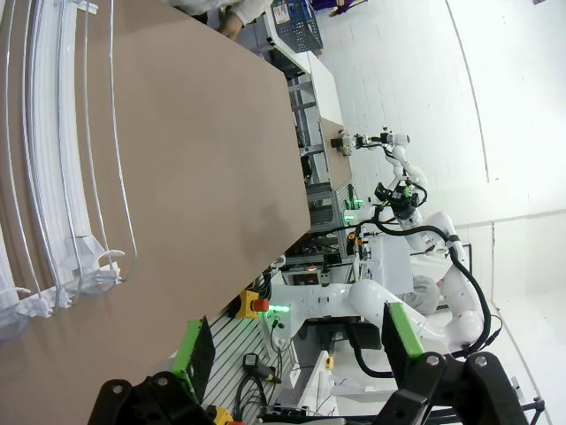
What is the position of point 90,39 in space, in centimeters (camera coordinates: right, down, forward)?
(-26.8, -25.6, 31.8)

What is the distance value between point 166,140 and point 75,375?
0.372 m

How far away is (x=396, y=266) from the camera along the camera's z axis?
2661 millimetres

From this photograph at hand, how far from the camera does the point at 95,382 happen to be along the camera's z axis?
0.979 ft

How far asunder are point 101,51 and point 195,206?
307 mm

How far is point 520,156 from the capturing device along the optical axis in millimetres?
3404

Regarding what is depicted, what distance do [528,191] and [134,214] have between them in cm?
458.1

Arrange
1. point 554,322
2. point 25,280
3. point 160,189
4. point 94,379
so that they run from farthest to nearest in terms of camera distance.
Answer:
point 554,322, point 160,189, point 94,379, point 25,280

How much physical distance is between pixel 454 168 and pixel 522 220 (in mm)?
1206

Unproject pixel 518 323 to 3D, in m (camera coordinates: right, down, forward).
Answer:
(2.967, 1.215, 3.269)

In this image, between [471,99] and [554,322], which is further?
[471,99]

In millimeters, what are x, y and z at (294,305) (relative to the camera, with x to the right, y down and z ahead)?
(19, 249, 1034)

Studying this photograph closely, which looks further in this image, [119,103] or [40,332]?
[119,103]

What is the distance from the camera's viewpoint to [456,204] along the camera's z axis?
383.0 centimetres

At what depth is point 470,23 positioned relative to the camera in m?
3.346

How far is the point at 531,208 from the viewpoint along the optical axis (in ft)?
11.265

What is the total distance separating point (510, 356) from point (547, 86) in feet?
11.837

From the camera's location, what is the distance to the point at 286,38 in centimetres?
121.4

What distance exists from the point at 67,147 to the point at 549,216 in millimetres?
4878

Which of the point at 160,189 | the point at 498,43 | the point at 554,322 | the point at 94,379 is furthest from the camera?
the point at 498,43

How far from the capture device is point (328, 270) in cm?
324.3

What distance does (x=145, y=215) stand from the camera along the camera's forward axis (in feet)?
1.396

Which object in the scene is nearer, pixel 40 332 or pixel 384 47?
pixel 40 332
